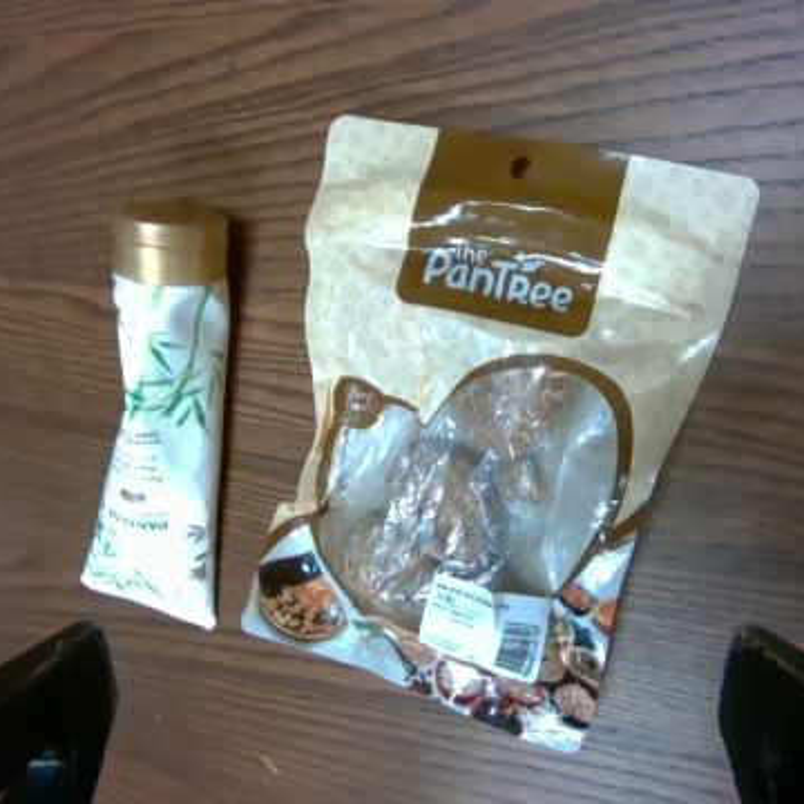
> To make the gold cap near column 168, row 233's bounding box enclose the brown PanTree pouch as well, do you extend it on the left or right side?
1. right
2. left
1.
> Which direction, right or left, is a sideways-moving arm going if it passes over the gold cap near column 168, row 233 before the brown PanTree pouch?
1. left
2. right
2.
